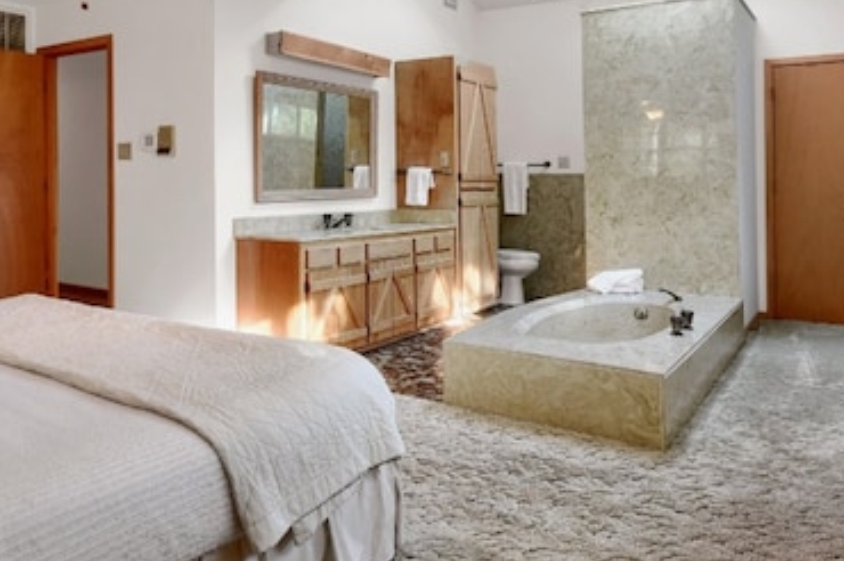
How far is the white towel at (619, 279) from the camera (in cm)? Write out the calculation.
Edges: (587, 282), (644, 282)
Real size ≈ 39.7 cm
Apparent size = 644 - 587 = 57 px
Focal length ≈ 710 px
Distance from the camera = focal length · real size / apparent size = 710 · 39.7 / 57 = 494.5 cm
